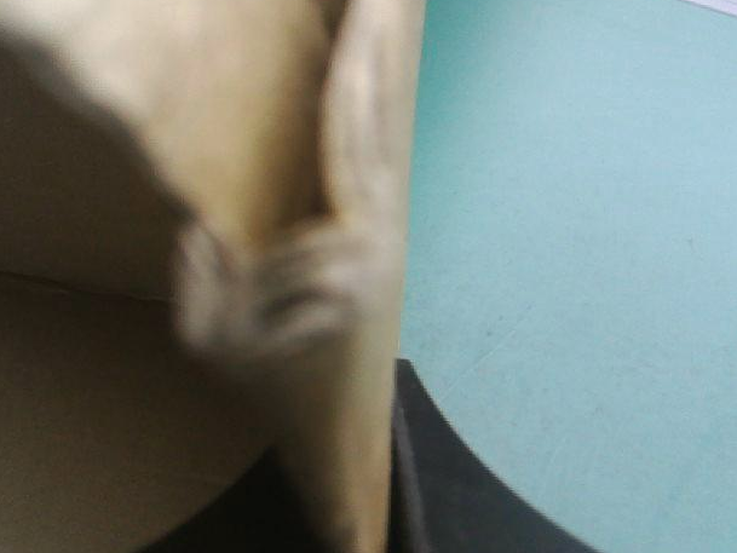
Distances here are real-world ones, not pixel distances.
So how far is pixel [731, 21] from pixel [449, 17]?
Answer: They're about 194 millimeters apart.
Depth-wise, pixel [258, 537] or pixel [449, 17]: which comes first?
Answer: pixel [258, 537]
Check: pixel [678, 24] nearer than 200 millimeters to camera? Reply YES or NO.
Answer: NO
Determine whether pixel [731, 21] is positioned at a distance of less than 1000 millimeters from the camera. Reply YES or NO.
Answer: YES
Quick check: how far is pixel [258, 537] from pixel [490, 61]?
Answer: It's about 349 millimeters.
